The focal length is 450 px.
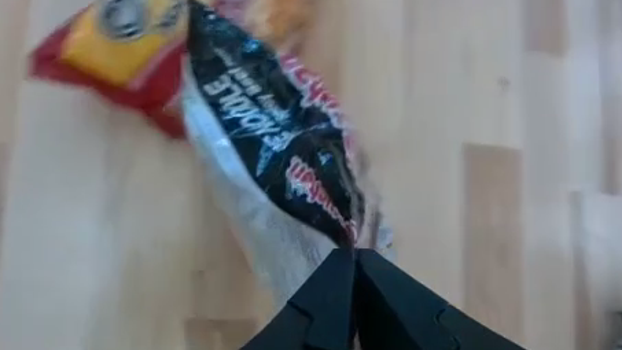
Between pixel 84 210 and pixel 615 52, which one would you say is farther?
pixel 615 52

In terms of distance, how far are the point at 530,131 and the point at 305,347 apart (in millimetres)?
309

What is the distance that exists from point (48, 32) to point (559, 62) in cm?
34.3

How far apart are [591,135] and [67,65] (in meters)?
0.347

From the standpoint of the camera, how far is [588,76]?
34.2 centimetres

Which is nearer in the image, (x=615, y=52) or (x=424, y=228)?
(x=424, y=228)

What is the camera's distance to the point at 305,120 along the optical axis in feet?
0.431

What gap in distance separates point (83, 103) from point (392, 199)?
187 millimetres

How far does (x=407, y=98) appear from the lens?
0.296 metres

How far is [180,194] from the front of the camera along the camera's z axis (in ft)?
0.809

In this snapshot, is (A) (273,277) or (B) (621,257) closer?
(A) (273,277)

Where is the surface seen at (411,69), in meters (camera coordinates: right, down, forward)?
(0.067, -0.070, 0.300)

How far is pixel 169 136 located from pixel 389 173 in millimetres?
135

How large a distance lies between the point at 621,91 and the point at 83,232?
1.294 feet

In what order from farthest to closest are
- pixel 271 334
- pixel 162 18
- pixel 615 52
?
pixel 615 52, pixel 162 18, pixel 271 334

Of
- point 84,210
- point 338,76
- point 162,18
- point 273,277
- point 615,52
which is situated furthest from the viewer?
point 615,52

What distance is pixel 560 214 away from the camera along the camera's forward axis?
0.316 m

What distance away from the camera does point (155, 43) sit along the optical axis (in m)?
0.208

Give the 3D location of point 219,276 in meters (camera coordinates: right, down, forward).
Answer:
(-0.051, 0.057, 0.245)

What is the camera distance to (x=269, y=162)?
0.125 m

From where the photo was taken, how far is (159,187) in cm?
24.4

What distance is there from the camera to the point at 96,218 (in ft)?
0.764

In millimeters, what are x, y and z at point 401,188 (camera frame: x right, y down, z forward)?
(58, 9, 284)
